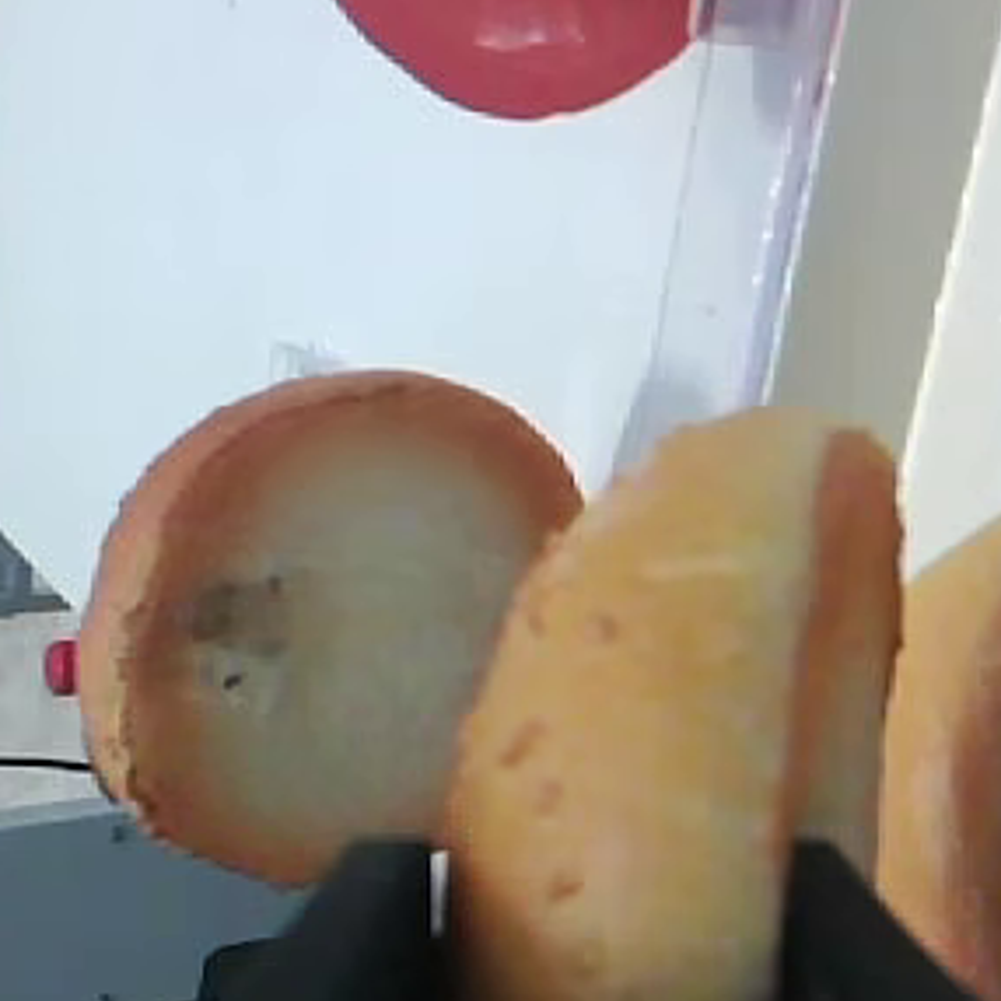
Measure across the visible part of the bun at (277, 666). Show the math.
Actual span ~ 8.9 cm
Edges: (194, 852), (407, 377)
Span in pixels = sqrt((407 - 194)**2 + (852 - 377)**2) = 521 px
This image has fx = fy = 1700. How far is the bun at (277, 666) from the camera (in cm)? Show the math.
Distance from the camera = focal length * actual span / span in pixels = 1700 * 8.9 / 521 = 29.0 cm
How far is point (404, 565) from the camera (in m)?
0.30
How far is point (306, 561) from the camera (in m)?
0.29
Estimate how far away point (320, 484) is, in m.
0.29
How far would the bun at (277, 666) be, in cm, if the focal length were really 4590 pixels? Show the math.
Distance from the camera = focal length * actual span / span in pixels = 4590 * 8.9 / 521 = 78.4 cm
